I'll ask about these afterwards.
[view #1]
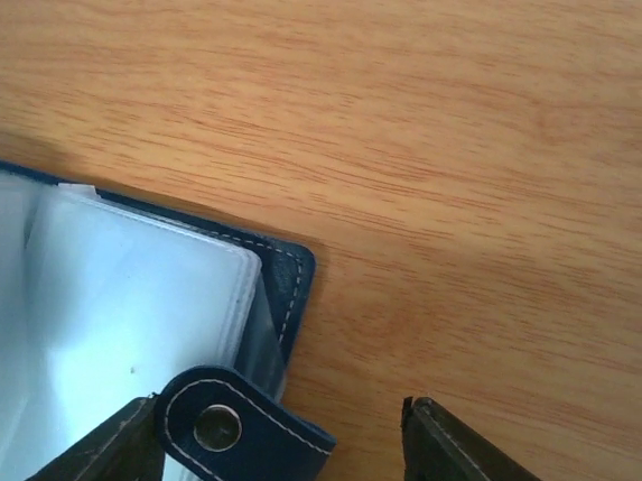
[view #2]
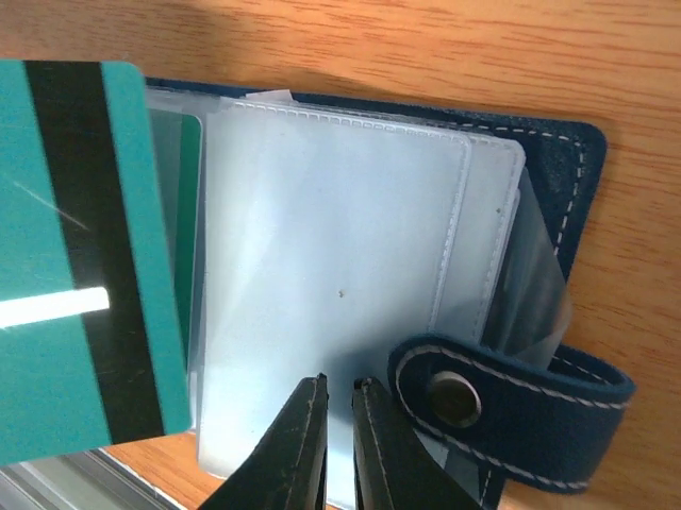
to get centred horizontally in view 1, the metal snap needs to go right.
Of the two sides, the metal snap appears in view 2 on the right.
